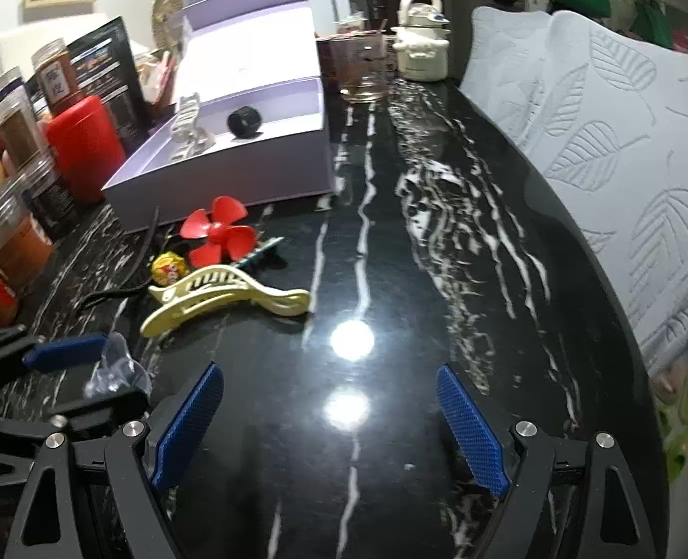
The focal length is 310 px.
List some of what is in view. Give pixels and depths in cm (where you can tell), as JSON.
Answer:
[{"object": "black marble table", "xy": [387, 247], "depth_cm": 20.4}, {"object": "open lilac box", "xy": [236, 172], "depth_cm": 23.3}, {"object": "glass cup", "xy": [362, 66]}, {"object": "small yellow toy", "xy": [169, 269], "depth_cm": 18.3}, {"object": "red canister", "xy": [81, 152], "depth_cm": 28.0}, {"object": "red propeller", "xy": [219, 234], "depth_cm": 19.3}]

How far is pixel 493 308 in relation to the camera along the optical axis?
0.16 m

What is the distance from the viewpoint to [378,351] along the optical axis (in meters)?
0.16

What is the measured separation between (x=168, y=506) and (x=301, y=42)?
539 millimetres

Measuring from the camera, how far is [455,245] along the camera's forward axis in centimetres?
19.9

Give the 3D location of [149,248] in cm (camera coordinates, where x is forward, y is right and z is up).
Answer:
(20.0, -14.7, 2.4)

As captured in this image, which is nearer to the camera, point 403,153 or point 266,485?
point 266,485

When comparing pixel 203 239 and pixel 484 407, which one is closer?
pixel 484 407

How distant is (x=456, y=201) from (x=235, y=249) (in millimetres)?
172

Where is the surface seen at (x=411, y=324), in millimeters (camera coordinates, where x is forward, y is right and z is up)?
(164, 36, -24)

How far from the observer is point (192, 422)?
83mm

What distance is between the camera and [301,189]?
250 mm

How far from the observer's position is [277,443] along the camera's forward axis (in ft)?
0.42

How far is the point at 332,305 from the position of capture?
178mm

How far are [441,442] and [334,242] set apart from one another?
0.476 ft

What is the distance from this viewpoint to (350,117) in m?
0.38

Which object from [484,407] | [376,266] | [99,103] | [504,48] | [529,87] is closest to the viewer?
[484,407]

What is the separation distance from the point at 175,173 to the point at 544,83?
0.51 metres
